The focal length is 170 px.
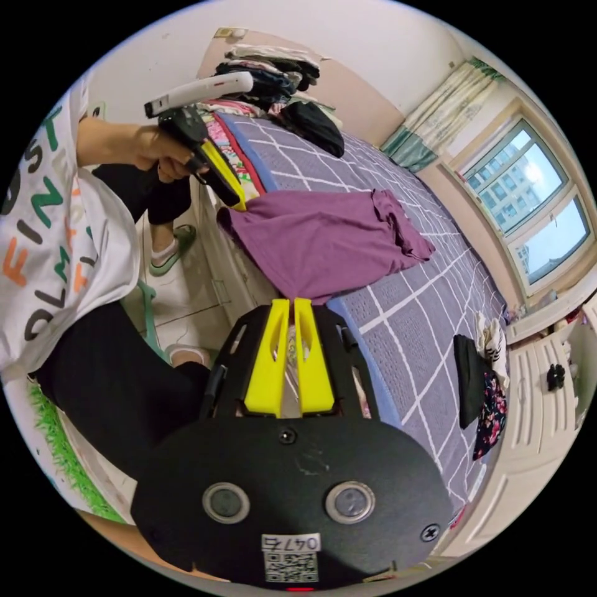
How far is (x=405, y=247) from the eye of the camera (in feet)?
1.34

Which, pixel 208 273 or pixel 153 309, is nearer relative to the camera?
pixel 153 309

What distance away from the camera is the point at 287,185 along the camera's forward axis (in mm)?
320

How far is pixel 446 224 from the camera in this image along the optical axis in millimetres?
1058

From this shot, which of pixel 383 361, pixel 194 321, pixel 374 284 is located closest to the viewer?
pixel 383 361

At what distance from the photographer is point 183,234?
64.0cm

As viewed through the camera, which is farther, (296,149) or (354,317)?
(296,149)

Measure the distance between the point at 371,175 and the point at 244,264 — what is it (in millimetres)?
750

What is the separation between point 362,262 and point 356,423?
0.31m

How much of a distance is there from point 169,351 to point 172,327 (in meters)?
0.15

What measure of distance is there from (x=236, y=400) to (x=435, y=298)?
570mm

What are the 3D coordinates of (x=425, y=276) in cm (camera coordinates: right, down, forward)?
(38.9, -8.1, 44.8)

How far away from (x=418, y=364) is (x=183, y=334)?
0.73 metres

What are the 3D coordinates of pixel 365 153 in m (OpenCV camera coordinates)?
(0.440, -0.980, 0.842)

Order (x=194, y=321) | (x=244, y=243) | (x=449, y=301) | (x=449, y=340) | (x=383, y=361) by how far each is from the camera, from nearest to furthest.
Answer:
(x=244, y=243)
(x=383, y=361)
(x=449, y=340)
(x=449, y=301)
(x=194, y=321)

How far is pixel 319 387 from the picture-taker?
6.6 cm

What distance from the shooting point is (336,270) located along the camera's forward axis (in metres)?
0.27

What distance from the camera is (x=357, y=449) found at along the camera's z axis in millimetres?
40

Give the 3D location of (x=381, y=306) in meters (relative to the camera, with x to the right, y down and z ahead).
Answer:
(0.154, 0.006, 0.302)

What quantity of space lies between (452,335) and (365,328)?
393 millimetres

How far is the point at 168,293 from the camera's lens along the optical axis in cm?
59.8

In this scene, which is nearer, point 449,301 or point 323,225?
point 323,225

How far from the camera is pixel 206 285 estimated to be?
0.67 m
